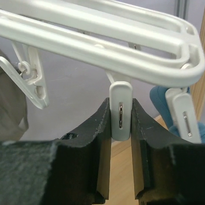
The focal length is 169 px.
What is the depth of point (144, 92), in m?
0.601
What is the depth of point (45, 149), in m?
0.037
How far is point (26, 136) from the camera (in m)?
0.425
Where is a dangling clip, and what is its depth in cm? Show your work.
Location: (121, 91)
Endpoints: (110, 106), (132, 104)
Apparent size = √((132 − 110)² + (106 − 104)²) = 22 px
True size ≈ 1.5 cm
Depth = focal length × true size / apparent size = 169 × 1.5 / 22 = 11.5 cm
